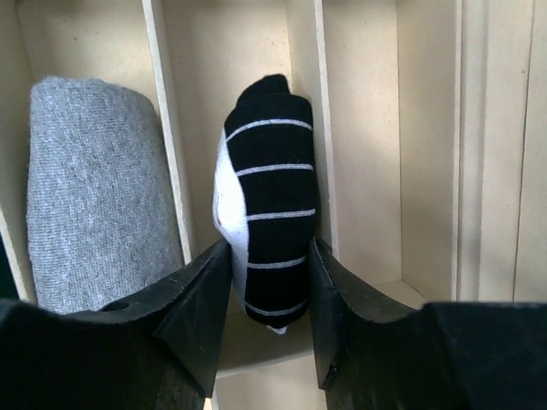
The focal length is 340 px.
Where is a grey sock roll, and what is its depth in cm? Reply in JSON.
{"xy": [94, 188], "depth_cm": 10.9}
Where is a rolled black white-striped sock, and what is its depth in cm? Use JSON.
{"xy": [268, 170], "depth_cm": 12.5}
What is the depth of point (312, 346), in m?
0.148
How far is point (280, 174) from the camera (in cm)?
12.6
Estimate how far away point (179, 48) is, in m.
0.149
